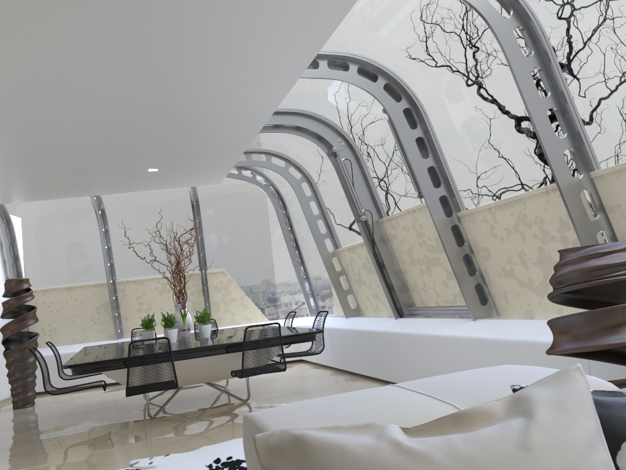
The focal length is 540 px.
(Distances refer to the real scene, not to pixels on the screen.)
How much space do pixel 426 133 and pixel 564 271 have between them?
2.65 metres

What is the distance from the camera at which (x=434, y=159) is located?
16.8 ft

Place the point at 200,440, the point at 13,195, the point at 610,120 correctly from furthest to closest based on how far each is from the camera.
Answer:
the point at 13,195 → the point at 200,440 → the point at 610,120

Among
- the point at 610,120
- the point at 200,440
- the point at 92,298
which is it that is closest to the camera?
the point at 610,120

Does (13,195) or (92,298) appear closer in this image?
(13,195)

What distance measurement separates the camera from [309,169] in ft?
25.6

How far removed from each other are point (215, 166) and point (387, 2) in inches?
141

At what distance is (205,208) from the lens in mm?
9299

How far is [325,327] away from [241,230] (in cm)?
250

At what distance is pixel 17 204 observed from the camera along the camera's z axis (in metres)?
8.76

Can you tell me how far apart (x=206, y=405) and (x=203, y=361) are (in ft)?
3.30

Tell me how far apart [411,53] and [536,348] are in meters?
2.61

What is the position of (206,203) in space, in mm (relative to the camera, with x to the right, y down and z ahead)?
(-1814, -538, 9270)

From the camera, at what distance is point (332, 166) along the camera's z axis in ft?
23.6

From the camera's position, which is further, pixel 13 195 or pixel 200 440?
pixel 13 195

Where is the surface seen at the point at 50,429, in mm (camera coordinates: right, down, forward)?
(-2837, 2104, 5858)

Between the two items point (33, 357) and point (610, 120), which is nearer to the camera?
point (610, 120)

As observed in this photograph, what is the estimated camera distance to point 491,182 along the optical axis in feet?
15.1

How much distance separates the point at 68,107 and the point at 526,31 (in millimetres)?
3602

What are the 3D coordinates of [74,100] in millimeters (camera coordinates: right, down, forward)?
(-1938, -1089, 4400)

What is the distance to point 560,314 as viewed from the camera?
4354 mm

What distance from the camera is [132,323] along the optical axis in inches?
371

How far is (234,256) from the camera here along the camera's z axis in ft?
31.2
